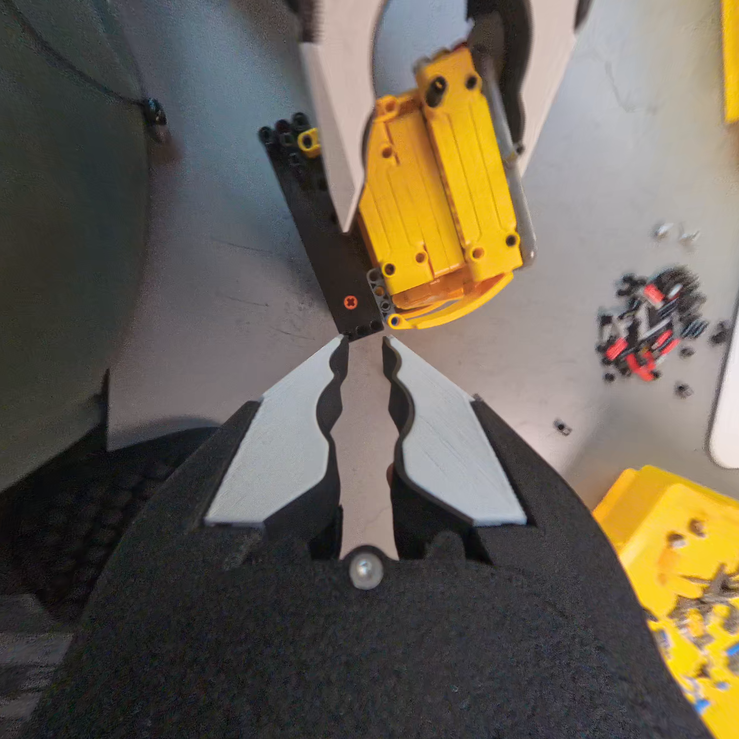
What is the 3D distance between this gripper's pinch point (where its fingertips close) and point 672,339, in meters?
0.28

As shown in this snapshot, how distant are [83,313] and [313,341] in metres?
0.14

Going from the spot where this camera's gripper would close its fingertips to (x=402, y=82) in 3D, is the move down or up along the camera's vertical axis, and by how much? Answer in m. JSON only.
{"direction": "up", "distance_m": 0.180}

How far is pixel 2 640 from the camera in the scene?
1.04 meters

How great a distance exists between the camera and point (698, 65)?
0.23 meters

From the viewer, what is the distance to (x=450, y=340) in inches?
9.62

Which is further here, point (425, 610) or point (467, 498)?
point (467, 498)

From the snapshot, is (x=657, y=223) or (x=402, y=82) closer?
(x=402, y=82)

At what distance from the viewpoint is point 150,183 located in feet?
0.68

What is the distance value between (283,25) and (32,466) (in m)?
0.33

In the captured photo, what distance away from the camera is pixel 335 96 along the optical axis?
111 millimetres

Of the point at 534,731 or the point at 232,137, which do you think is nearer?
the point at 534,731

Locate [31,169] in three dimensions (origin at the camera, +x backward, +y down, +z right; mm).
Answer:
(-145, -94, -158)

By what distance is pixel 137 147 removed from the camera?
196 millimetres

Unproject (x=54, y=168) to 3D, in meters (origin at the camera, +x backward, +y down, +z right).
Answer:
(-0.153, -0.100, -0.156)

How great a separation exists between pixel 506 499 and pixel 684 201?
1.058ft

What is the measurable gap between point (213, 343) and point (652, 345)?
0.35 meters

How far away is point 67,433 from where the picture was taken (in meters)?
0.21

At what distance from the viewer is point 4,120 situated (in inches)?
5.25

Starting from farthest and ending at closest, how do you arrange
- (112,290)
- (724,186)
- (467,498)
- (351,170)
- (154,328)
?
(724,186), (154,328), (112,290), (351,170), (467,498)

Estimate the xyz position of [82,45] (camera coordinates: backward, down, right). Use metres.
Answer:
(-0.159, -0.166, -0.147)

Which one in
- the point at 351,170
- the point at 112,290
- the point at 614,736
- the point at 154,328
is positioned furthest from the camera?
the point at 154,328

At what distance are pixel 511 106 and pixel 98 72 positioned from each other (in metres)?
0.22

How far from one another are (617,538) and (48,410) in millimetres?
401

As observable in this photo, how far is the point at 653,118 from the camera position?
230 millimetres

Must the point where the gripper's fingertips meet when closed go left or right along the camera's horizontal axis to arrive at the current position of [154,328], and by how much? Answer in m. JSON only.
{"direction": "left", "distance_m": 0.153}

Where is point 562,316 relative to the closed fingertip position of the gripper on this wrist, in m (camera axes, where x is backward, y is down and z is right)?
(-0.097, -0.028, 0.156)
